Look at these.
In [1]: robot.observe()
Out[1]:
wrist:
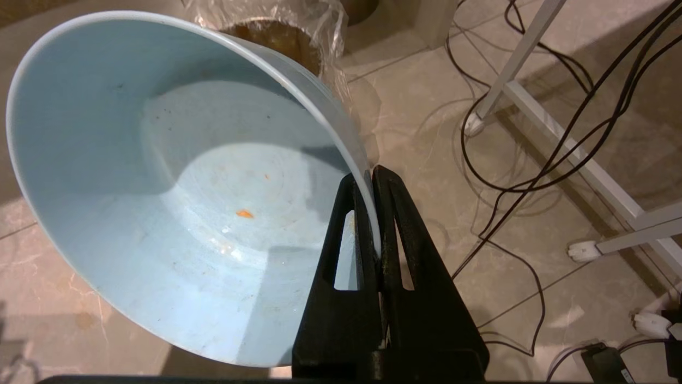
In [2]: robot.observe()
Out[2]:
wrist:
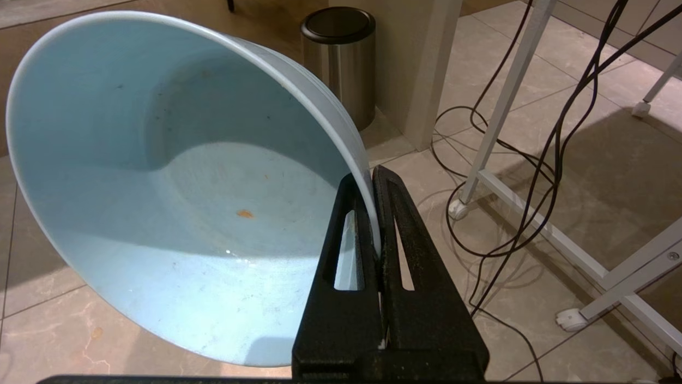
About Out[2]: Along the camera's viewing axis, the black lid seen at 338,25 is 94 cm out.
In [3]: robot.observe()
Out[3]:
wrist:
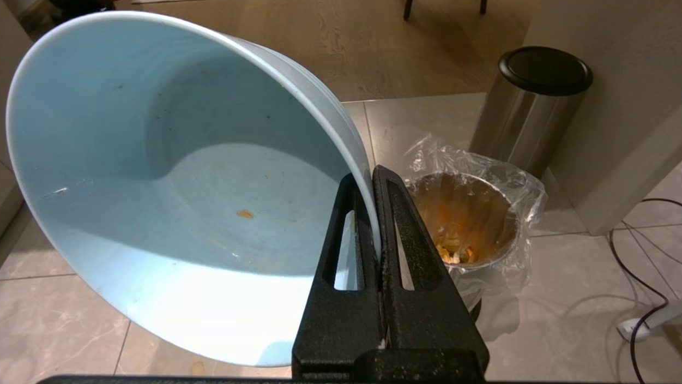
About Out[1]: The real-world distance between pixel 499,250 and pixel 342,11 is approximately 53 cm.
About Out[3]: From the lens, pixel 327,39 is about 159 cm away.
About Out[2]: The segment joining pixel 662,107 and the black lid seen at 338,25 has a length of 113 cm.
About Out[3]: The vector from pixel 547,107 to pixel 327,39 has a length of 109 cm.
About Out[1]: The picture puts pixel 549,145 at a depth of 76 cm.
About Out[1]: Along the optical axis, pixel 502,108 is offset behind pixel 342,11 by 26 cm.
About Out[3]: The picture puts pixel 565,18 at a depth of 89 cm.
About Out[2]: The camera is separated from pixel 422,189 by 97 cm.
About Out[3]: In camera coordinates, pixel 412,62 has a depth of 144 cm.
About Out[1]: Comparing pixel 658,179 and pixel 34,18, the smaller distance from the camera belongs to pixel 658,179.
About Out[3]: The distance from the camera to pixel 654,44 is 66 cm.
